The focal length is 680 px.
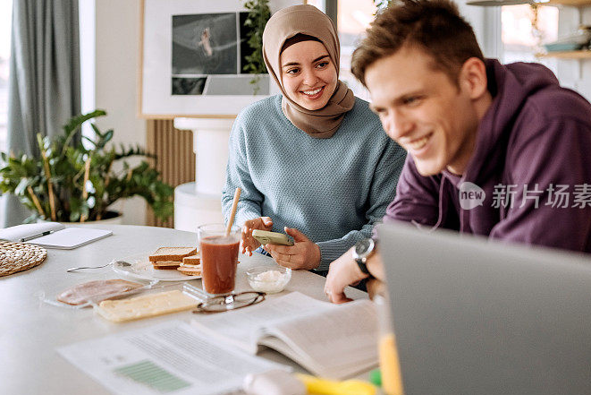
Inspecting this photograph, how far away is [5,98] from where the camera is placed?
4365 mm

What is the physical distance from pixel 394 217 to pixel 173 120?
341 cm

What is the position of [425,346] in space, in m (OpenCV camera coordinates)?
(0.16, 0.18, 0.84)

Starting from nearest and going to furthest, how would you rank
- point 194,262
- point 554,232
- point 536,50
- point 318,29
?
point 554,232, point 194,262, point 318,29, point 536,50

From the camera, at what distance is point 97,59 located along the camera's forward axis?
181 inches

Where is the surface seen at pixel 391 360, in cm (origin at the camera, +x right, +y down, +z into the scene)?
(13, 22, 91)

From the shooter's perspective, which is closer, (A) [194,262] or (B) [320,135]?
(A) [194,262]

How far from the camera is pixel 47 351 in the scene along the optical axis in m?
1.12

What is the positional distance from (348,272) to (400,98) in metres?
0.38

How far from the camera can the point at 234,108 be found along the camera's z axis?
11.6 ft

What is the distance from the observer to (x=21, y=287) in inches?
59.1

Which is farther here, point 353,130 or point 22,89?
point 22,89

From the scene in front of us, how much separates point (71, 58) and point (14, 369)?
3.68m

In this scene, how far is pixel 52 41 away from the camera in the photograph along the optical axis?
4.33 m

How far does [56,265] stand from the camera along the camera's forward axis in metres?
1.69

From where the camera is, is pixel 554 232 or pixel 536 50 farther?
pixel 536 50

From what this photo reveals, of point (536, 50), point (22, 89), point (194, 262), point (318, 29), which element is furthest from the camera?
point (536, 50)

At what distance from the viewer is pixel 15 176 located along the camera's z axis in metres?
3.80

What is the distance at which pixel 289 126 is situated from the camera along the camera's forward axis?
2.16 meters

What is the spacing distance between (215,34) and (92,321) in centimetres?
251

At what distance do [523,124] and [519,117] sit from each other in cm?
2

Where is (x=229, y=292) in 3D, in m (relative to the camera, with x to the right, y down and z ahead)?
(-0.14, 0.20, 1.43)

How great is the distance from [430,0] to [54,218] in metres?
3.13
